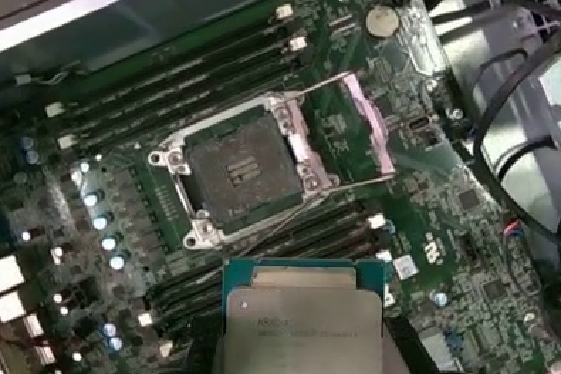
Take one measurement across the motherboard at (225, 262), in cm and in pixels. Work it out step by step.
Real span ≈ 28.2 cm
Edges: (30, 338), (468, 170)
Apparent span = √((468 - 30)² + (338 - 170)²) = 469 px
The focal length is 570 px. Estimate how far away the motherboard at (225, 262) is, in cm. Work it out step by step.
Distance = focal length × real span / apparent span = 570 × 28.2 / 469 = 34.3 cm
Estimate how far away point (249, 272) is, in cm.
15.5
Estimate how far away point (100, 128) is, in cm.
34.3
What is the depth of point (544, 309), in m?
0.343
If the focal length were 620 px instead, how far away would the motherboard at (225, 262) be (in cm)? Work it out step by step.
Distance = focal length × real span / apparent span = 620 × 28.2 / 469 = 37.3 cm
